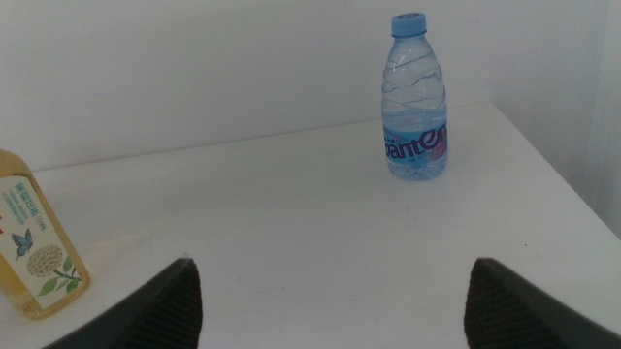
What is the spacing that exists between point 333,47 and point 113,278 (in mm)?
377

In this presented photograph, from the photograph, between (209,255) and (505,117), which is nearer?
(209,255)

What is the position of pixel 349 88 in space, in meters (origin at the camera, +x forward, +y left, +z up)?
(0.600, -0.063, 0.121)

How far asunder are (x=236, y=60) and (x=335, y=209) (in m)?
0.263

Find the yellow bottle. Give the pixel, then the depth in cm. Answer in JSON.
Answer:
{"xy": [35, 241], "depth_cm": 35.9}

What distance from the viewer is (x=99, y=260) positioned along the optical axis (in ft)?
1.439

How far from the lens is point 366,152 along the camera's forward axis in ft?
1.791

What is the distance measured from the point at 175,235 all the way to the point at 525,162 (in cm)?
37.5

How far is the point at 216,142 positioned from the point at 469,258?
1.341 feet

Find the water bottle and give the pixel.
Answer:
(417, 97)

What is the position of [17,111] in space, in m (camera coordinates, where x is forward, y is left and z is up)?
(0.624, 0.406, 0.092)

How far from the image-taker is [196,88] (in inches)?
23.75

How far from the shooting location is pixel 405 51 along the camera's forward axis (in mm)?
417

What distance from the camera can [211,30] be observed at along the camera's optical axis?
563 mm

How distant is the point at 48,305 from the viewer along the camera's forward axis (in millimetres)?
376

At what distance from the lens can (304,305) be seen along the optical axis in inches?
13.26

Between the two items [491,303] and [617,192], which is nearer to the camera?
[491,303]

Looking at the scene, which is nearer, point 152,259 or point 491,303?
point 491,303

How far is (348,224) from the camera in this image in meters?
0.419
